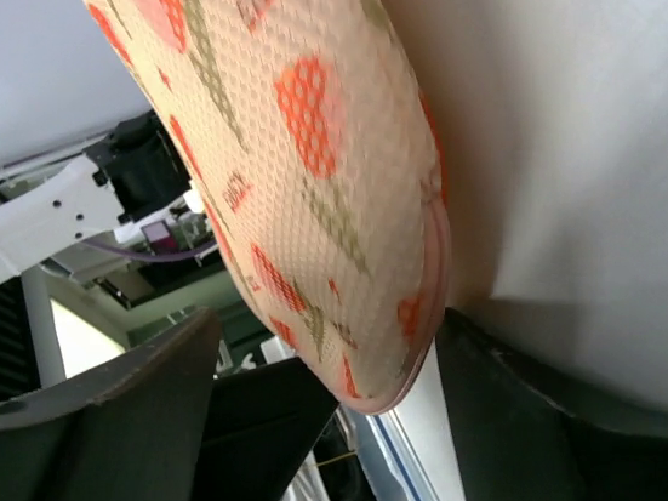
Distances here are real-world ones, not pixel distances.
1. Report the point-to-point distance between the spot at 142,347 and the spot at 484,147.
0.087 m.
2. Is the distance from the camera to the spot at 284,286 smaller than the distance from the camera to the spot at 142,347? Reply YES or NO.
NO.
3. Which one is more distant from the lens: the spot at 484,147 or the spot at 582,132?
The spot at 484,147.
4. Depth to the spot at 567,81, please.
0.072 m.
